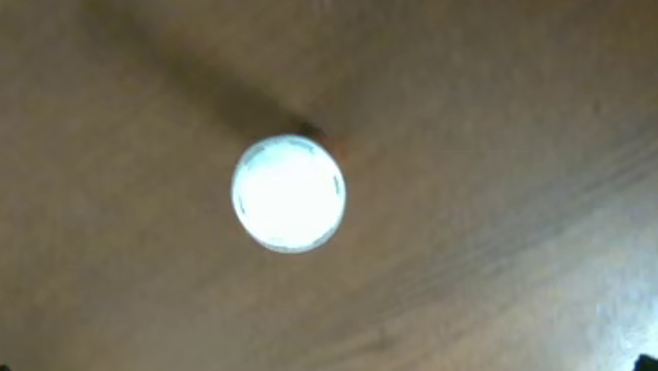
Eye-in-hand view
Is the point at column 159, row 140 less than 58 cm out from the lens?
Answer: yes
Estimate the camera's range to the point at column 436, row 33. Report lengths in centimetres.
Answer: 30.3 cm
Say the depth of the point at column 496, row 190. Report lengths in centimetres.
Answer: 31.3 cm
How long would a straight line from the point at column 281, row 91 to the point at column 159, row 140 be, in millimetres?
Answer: 71 mm
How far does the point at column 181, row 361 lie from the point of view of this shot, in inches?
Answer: 13.1 in
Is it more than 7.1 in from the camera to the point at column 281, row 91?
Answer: yes
